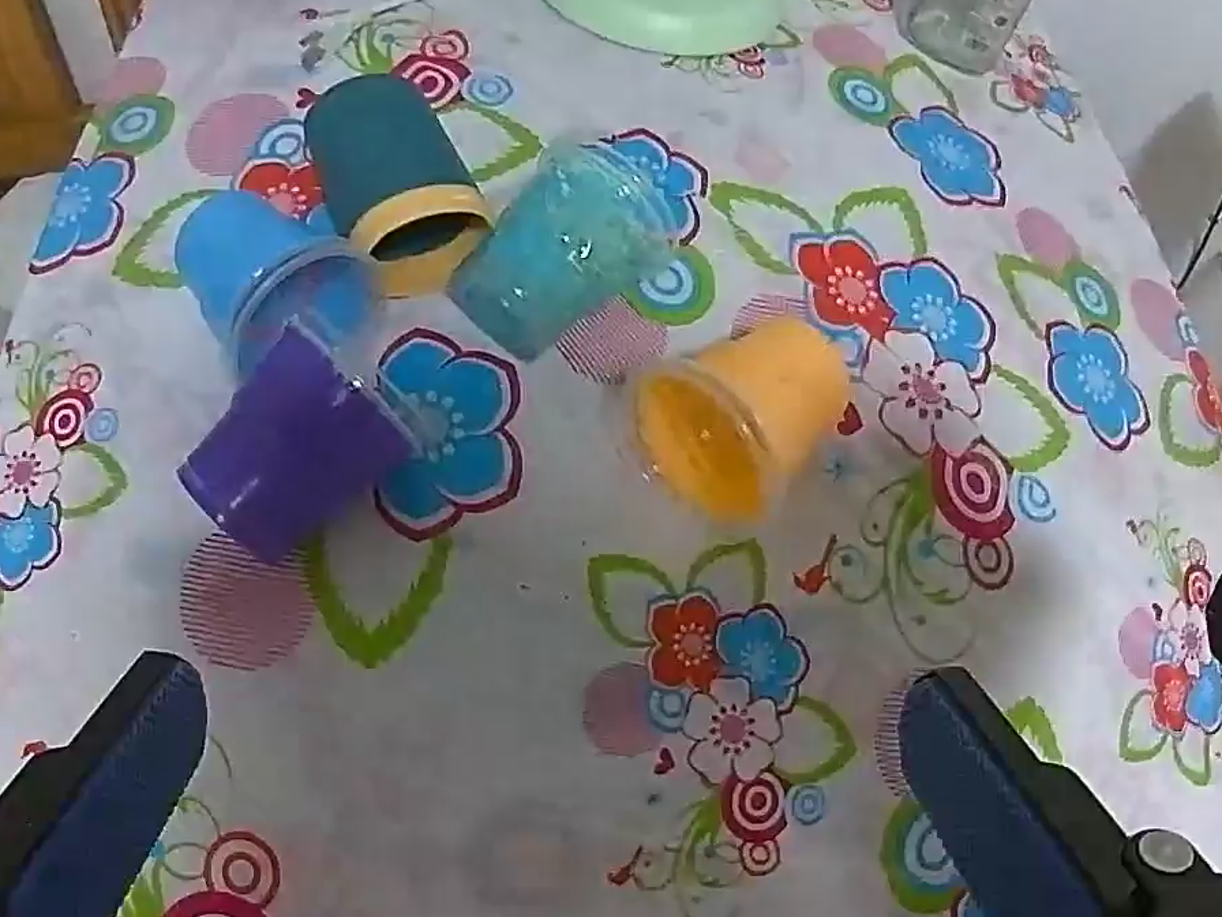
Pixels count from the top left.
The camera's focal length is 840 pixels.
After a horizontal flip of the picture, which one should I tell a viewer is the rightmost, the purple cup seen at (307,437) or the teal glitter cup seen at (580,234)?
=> The purple cup
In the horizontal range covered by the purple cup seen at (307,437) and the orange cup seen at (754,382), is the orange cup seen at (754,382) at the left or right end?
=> Right
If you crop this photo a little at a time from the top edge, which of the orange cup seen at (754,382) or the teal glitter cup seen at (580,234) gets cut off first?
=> The teal glitter cup
